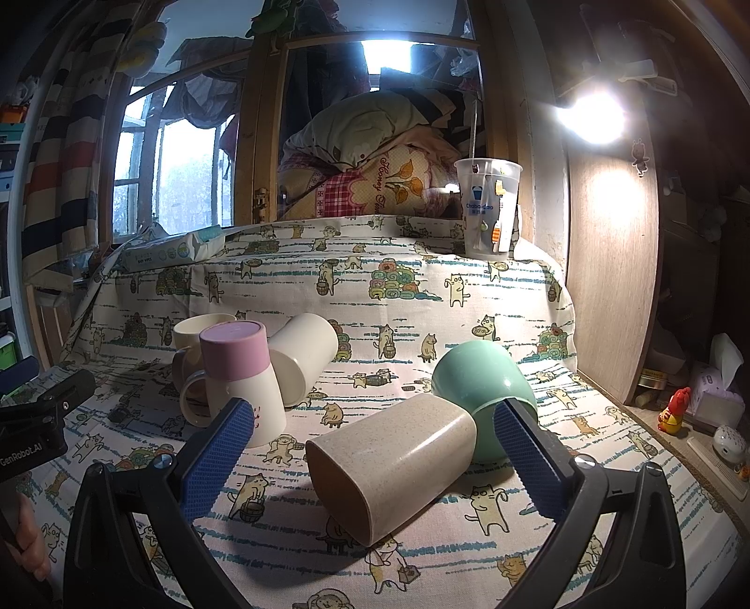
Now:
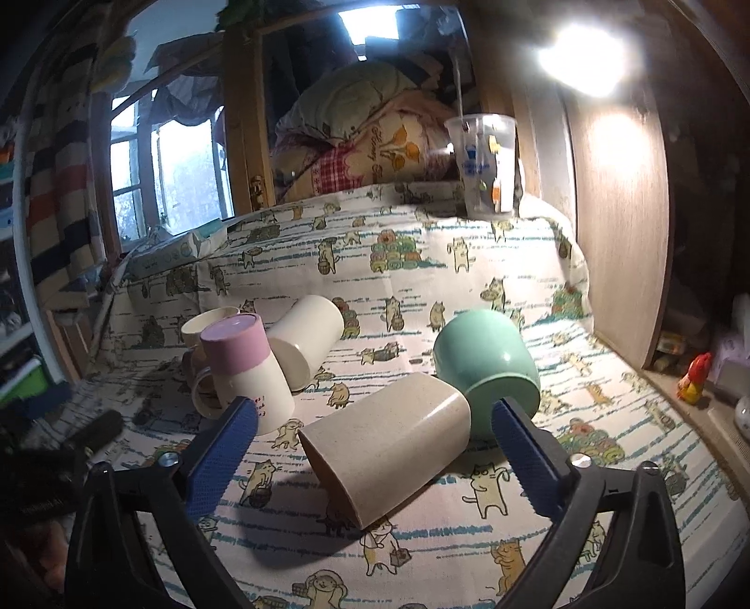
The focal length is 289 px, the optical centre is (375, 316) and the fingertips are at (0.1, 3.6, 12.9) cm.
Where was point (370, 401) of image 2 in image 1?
[381, 417]
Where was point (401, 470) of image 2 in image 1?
[416, 484]
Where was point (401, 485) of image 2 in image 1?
[409, 501]
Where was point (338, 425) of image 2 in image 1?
[351, 437]
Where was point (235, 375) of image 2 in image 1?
[233, 381]
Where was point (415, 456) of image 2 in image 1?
[429, 471]
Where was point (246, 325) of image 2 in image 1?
[249, 332]
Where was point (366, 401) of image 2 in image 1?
[375, 417]
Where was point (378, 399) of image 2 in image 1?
[387, 415]
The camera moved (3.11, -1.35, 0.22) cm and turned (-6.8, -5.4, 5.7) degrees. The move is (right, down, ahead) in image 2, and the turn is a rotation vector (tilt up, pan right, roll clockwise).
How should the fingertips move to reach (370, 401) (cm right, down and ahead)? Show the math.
Same point in image 1: (381, 417)
Lens distortion: small
Without the rotation = (381, 417) rotated by (6.8, 5.4, -5.7) degrees = (416, 378)
Parallax in x = 416 - 370 = 46 px
Pixels from centre = 416 - 375 = 41 px
Depth = (focal length * move right - pixels from centre * move ahead) / parallax = (289 * 3.11 - 41 * 0.22) / 46 = (898.79 - 9.02) / 46 = 889.77 / 46 = 19.3 cm
Right of the camera = (x - centre x) * depth / focal length = (370 - 375) * 19.3 / 289 = -0.3 cm
Down from the camera = (y - centre y) * depth / focal length = (401 - 316) * 19.3 / 289 = 5.7 cm
From the fingertips = (right, down, depth) - fingertips = (-0.3, 5.7, 19.3) - (0.1, 3.6, 12.9) = (-0.4, 2.1, 6.4) cm
Would the fingertips close on that exact spot? no
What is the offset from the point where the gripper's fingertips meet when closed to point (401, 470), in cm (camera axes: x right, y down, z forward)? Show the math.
Same point in image 1: (416, 484)
Lens distortion: too large to triangulate
Depth: about 15.1 cm
Right of the camera: about 1.5 cm
Down from the camera: about 8.9 cm
From the fingertips = (right, down, depth) - fingertips = (1.5, 8.9, 15.1) - (0.1, 3.6, 12.9) = (1.4, 5.3, 2.2) cm
Would the fingertips close on that exact spot? no
